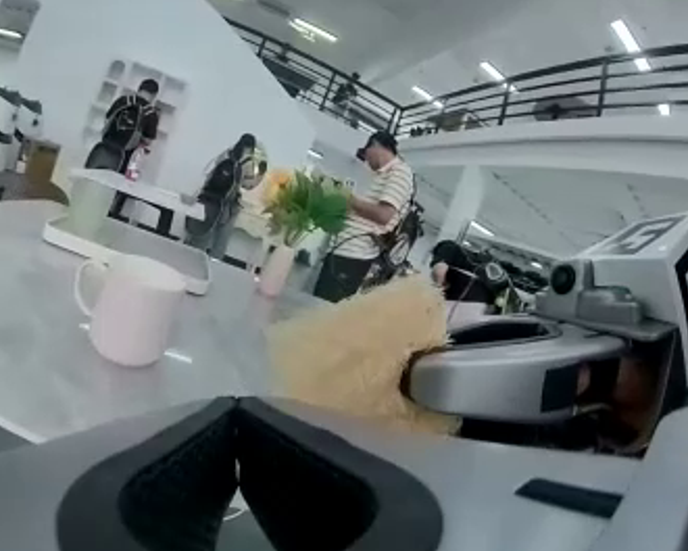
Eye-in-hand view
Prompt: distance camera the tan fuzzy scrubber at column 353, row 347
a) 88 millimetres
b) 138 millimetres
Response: b

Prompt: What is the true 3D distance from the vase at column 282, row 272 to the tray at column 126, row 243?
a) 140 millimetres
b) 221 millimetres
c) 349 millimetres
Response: c

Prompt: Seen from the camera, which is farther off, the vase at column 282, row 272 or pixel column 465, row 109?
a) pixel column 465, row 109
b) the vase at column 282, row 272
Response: a

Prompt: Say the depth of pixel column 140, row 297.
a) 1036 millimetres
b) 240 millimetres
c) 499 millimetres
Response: b

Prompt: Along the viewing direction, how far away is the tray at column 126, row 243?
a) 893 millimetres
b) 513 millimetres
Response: b

